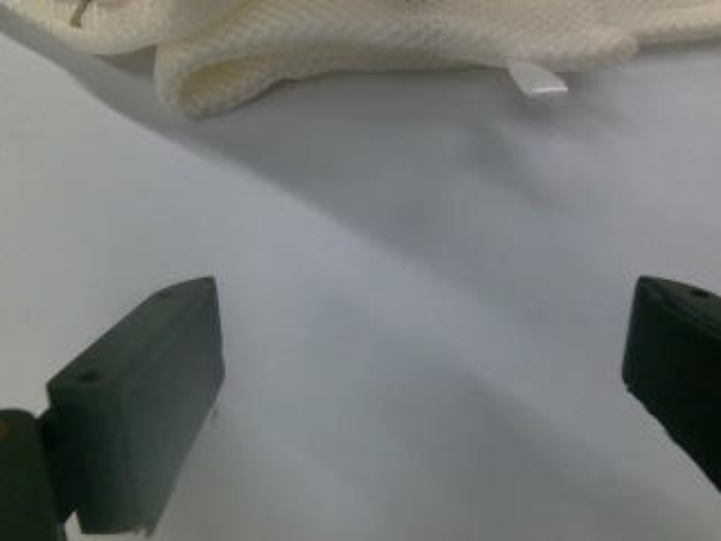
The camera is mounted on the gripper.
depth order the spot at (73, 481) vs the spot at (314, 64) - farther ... spot at (314, 64)
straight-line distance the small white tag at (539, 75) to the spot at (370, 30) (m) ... 0.065
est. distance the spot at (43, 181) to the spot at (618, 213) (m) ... 0.210
